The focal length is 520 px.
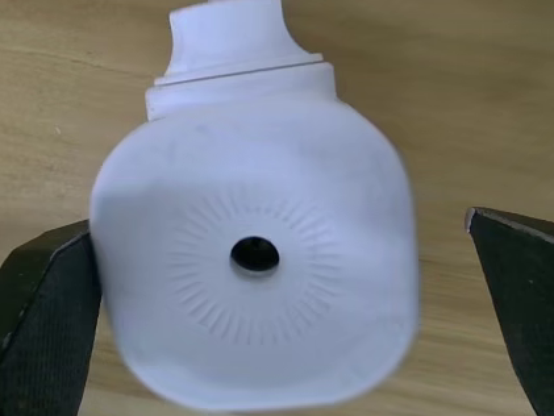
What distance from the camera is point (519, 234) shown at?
3.53 inches

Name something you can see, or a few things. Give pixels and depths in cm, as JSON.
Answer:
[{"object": "mosquito repellent heater", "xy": [253, 256], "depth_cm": 9.0}]

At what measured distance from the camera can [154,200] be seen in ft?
0.279

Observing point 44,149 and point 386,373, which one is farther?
point 44,149

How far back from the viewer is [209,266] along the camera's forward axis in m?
0.088

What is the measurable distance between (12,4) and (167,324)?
8.6cm

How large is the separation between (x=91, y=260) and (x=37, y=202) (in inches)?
1.85

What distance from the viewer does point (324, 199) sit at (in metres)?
0.085

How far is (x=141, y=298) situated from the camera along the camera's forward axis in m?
0.090

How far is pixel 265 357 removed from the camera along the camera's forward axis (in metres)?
0.091

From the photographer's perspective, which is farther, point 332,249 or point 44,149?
point 44,149

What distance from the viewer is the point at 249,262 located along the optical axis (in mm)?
90

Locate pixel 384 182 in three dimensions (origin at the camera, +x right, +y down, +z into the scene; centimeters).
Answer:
(1.8, -0.4, 8.9)

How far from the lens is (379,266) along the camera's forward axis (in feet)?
0.303

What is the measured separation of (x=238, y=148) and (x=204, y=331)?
0.107 ft

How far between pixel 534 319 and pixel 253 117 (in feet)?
0.180

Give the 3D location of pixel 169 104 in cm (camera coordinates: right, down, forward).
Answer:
(-1.9, -1.8, 9.0)

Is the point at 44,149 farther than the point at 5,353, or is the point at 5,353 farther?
the point at 44,149
